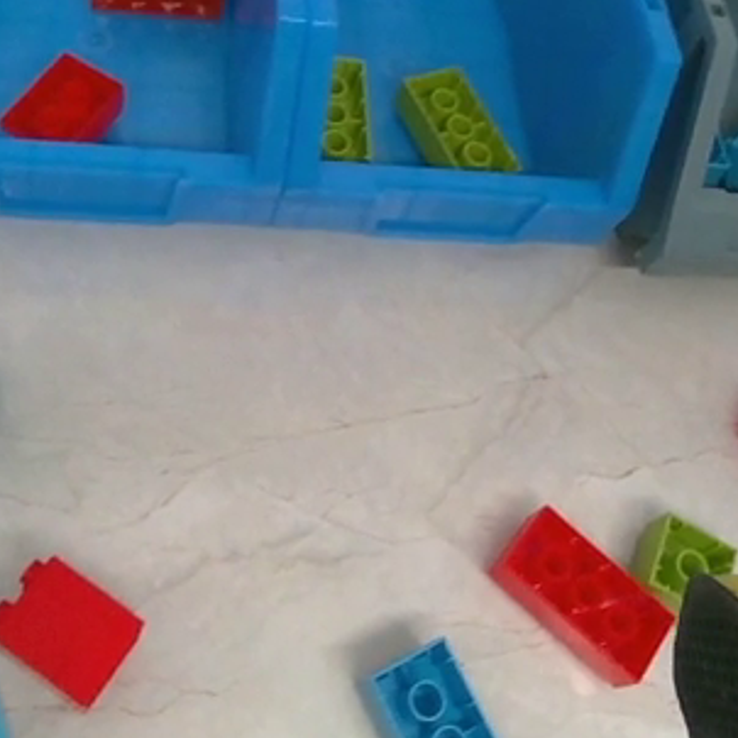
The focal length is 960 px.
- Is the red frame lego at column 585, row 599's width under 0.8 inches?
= No
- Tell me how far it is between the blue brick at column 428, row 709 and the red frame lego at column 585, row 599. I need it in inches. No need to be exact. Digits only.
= 3
